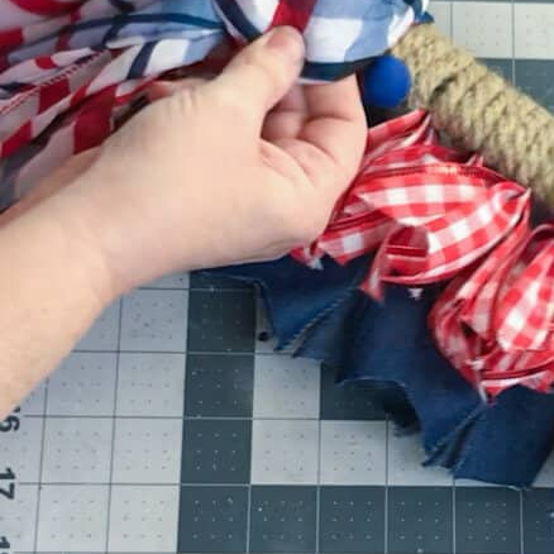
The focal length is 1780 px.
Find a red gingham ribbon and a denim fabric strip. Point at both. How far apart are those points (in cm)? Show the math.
Red gingham ribbon: at (419, 208), depth ≈ 60.7 cm
Denim fabric strip: at (512, 434), depth ≈ 63.6 cm
Gap across the image ≈ 8.9 cm
Depth gap = 63.6 − 60.7 = 2.9 cm
Straight-line distance = √(gap across the image² + depth gap²) = √(8.9² + 2.9²) = 9.4 cm
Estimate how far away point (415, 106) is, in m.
0.628
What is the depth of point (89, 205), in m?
0.530
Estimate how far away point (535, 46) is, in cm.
66.3
